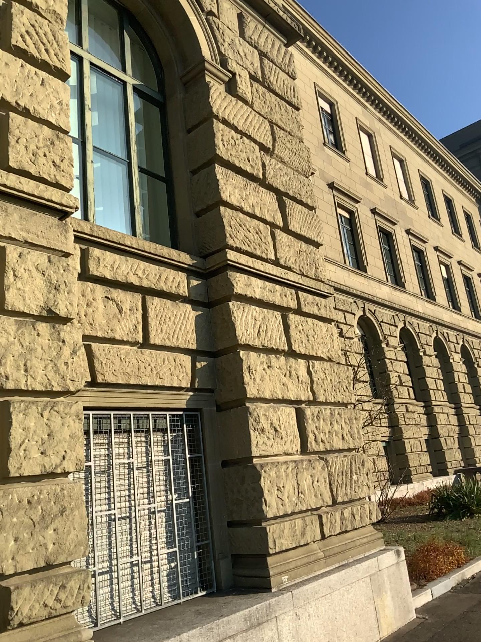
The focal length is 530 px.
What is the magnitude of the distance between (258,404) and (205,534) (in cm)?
123

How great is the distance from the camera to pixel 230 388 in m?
4.97

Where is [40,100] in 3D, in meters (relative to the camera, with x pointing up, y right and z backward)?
(1.59, -1.48, -3.95)

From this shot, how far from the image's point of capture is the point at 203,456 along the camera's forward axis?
488 centimetres

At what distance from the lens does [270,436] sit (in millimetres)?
4945

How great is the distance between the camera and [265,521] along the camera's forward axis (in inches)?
182

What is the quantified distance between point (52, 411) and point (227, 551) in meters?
2.20

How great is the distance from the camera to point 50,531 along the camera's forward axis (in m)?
3.09

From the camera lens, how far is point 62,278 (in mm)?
3695

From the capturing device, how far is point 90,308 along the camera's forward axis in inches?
164

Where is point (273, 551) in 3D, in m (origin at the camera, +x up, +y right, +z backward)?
(-2.09, 0.30, -4.69)

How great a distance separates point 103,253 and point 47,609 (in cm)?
260

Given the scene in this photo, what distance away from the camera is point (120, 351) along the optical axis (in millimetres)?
4328

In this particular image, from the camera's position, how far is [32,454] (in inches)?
124

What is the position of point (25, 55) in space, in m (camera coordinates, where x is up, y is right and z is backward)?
(1.94, -1.60, -3.99)

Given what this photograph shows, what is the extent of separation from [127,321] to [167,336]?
49 centimetres
